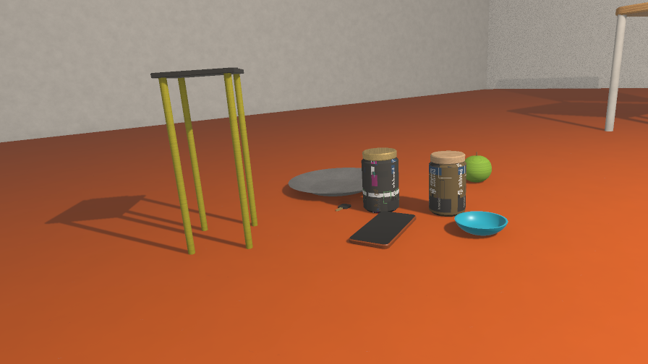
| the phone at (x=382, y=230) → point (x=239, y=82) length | 38 cm |
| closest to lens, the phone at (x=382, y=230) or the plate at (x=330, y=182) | The phone |
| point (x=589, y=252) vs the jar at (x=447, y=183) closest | Point (x=589, y=252) |
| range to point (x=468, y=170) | 99 cm |
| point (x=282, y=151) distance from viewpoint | 165 cm |
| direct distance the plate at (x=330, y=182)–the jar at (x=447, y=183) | 40 cm |
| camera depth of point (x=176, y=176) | 67 cm |
